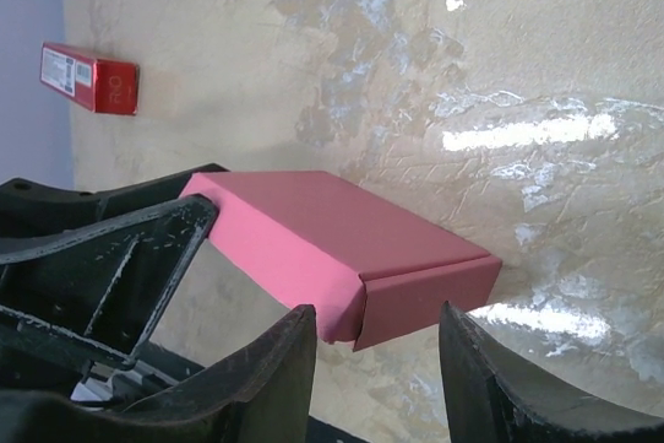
Query: What is the lateral distance, with direction, from the gripper tips to the pink paper box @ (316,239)? (in centimeters)
Result: left 2.2 centimetres
Query: How far should I advance the hand so its fingertips are level with the pink paper box? (in centimeters)
Result: 3.5 centimetres
